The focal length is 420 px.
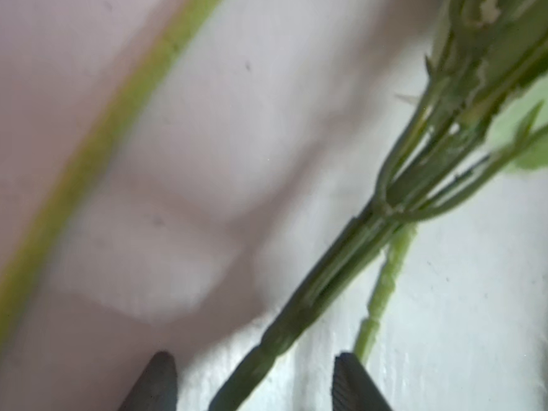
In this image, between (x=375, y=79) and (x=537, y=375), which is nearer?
(x=375, y=79)

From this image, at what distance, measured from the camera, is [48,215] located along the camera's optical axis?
8.3 centimetres

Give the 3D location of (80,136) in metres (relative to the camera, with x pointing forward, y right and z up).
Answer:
(0.082, -0.040, 0.013)

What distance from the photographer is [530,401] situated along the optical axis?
0.188 m

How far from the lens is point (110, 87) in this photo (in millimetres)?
83

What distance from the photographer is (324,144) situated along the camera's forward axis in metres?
0.112

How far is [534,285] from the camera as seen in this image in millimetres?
175

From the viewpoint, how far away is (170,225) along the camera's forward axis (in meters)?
0.096

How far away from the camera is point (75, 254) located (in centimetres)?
8.7

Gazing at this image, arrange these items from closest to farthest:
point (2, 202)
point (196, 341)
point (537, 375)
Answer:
1. point (2, 202)
2. point (196, 341)
3. point (537, 375)

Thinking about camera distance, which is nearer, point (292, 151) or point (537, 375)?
point (292, 151)

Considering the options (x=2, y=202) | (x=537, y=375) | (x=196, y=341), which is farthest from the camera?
(x=537, y=375)

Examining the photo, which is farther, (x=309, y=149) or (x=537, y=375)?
(x=537, y=375)

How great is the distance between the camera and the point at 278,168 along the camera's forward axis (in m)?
0.107

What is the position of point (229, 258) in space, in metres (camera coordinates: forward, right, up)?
(0.105, -0.011, -0.012)

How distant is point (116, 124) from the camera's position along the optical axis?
0.085 metres

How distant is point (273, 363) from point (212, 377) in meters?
0.017

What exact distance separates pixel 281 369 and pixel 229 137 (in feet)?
0.202

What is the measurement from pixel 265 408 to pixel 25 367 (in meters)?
0.061

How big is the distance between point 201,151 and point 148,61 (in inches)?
0.88

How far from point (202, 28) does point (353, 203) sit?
0.062 metres

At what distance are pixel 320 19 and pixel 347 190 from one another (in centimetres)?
4.4

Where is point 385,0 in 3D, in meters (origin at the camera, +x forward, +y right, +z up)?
(0.111, 0.031, 0.053)
